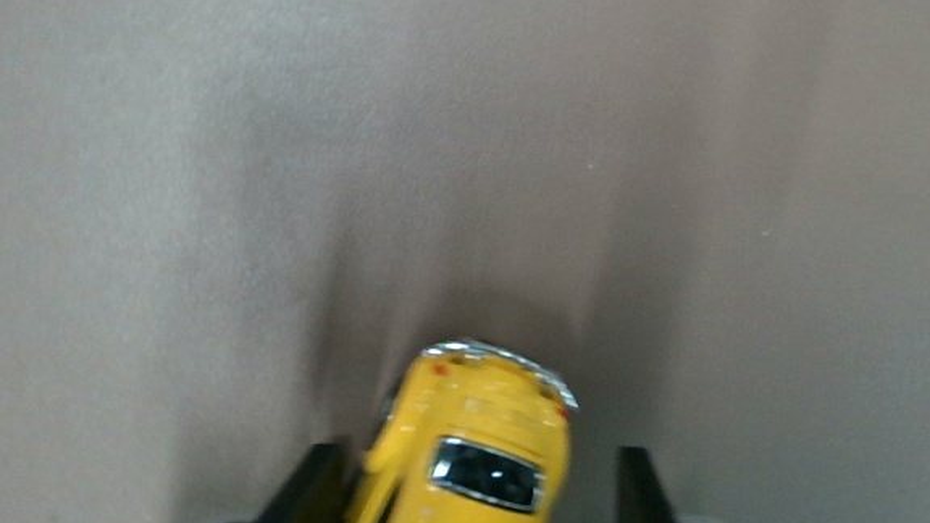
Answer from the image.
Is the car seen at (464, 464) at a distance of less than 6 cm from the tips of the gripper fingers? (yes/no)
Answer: yes
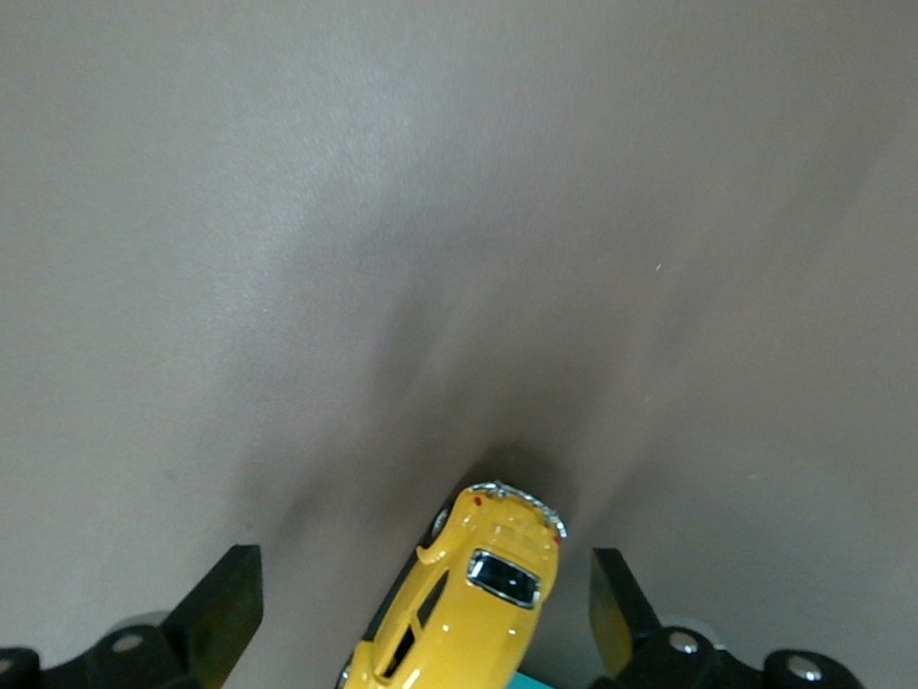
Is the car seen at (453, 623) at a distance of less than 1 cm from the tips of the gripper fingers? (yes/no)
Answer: no
